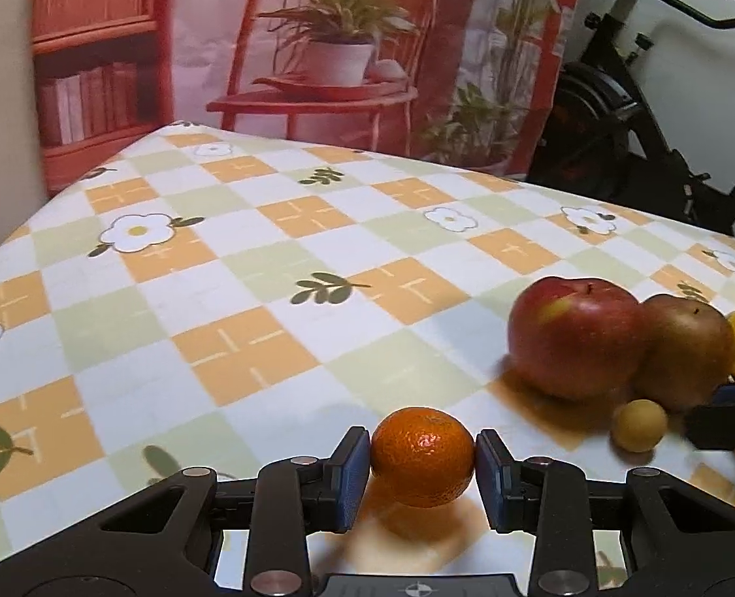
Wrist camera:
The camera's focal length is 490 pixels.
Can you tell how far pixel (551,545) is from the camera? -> approximately 66mm
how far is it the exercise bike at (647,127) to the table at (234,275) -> approximately 1285mm
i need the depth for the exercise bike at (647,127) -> approximately 1135mm
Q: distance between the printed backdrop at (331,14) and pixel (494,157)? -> approximately 648mm
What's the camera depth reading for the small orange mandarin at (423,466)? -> approximately 138mm
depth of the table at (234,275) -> approximately 286mm
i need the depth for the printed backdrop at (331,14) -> approximately 761mm
